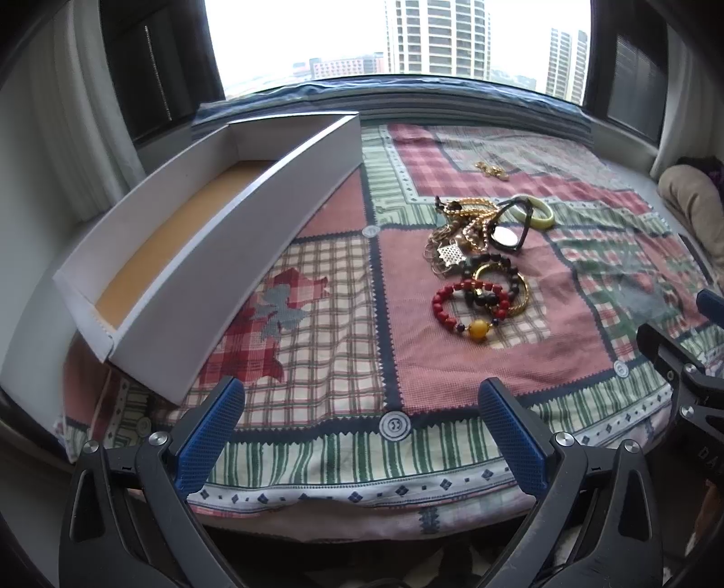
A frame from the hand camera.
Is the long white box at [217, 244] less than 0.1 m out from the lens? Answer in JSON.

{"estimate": false}

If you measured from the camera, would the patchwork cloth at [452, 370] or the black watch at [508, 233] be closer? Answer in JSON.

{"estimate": "patchwork cloth"}

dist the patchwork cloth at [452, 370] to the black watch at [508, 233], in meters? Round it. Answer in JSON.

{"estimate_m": 0.21}

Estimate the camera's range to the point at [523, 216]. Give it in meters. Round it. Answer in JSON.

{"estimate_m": 0.34}

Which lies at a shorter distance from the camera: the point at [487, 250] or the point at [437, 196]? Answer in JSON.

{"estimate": "point at [487, 250]"}

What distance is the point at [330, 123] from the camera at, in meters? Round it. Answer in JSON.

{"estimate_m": 0.42}

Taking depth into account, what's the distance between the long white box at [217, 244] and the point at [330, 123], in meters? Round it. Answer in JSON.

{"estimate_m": 0.33}

